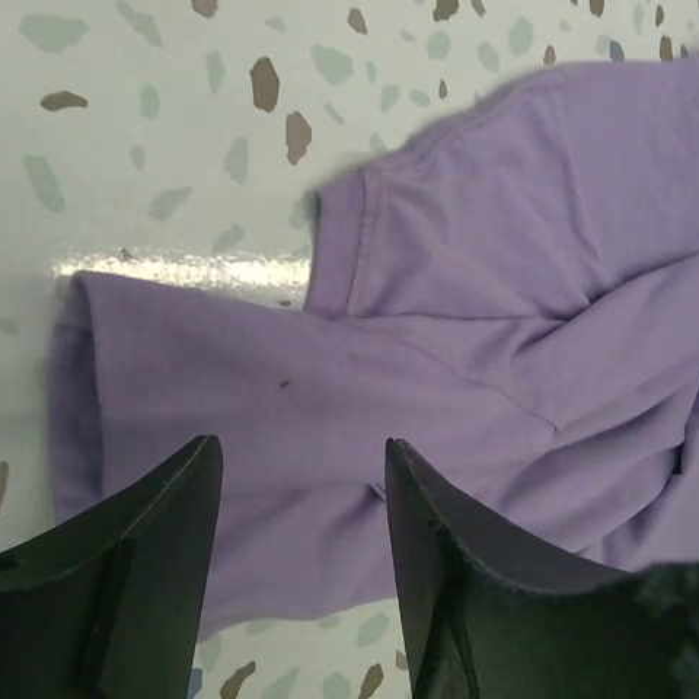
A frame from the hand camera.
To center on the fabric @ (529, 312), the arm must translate right.
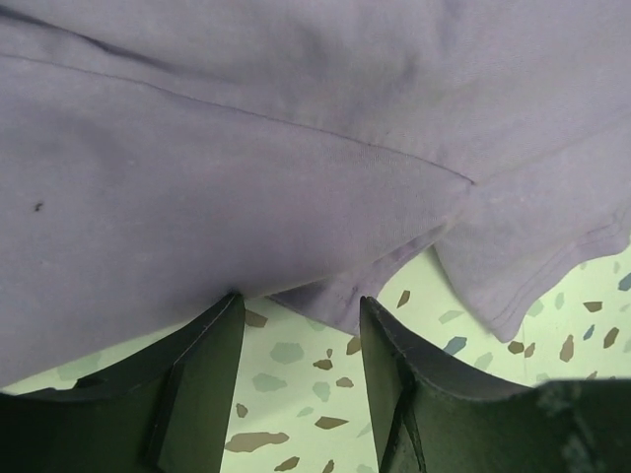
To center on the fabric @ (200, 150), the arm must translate left.
